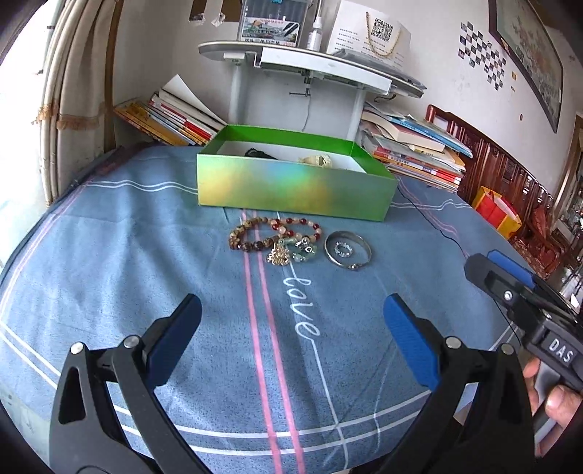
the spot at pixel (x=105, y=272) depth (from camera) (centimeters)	16.7
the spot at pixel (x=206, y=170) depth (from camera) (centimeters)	25.4
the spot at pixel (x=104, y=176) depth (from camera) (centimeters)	31.3
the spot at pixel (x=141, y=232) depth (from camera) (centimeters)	22.1
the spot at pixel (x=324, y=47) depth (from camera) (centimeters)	41.4
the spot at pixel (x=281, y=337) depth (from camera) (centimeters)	16.1
